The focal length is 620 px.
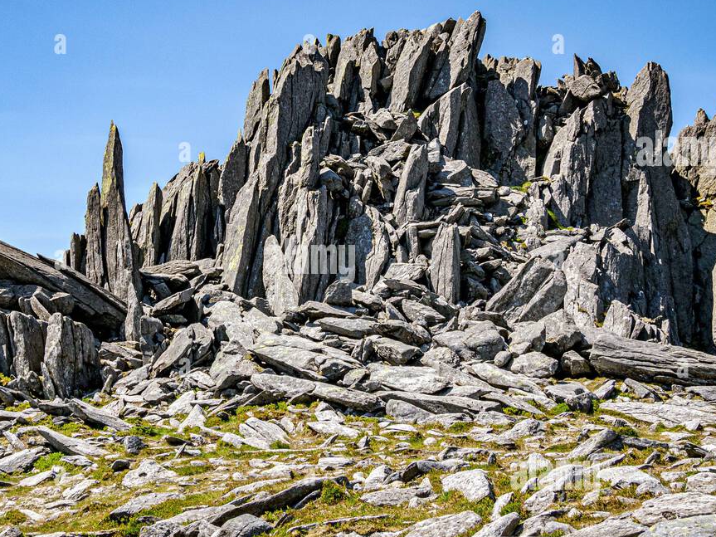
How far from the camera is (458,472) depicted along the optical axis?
22193 millimetres

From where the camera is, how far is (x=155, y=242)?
64.6m

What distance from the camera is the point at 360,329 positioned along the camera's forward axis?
43.8m

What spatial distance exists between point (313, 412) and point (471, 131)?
48167 millimetres

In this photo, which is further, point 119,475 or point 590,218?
point 590,218

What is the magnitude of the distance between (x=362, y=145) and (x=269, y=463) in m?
48.4

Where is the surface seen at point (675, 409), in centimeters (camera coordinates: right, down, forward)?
(1556, 697, 3162)

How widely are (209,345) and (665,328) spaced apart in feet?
110

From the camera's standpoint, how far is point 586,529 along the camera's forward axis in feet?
49.0

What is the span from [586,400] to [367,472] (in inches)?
591

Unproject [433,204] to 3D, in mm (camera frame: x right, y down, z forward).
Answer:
(7106, -6059, 60615)

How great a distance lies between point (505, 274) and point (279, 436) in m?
28.9

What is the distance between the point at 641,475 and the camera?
64.0ft

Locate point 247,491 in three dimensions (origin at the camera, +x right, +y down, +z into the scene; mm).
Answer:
(-3873, 7823, 21242)

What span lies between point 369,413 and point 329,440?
5.54 m

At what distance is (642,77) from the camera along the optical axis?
78.1 metres

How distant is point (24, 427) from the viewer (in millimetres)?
31820

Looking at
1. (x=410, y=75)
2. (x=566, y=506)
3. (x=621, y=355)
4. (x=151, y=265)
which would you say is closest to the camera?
(x=566, y=506)

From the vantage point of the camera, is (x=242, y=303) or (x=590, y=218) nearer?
(x=242, y=303)

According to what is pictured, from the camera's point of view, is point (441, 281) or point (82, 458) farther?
point (441, 281)

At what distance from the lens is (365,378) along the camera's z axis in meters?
37.8

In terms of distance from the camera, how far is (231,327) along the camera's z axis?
4636 centimetres

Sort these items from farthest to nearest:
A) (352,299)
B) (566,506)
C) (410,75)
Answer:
(410,75), (352,299), (566,506)
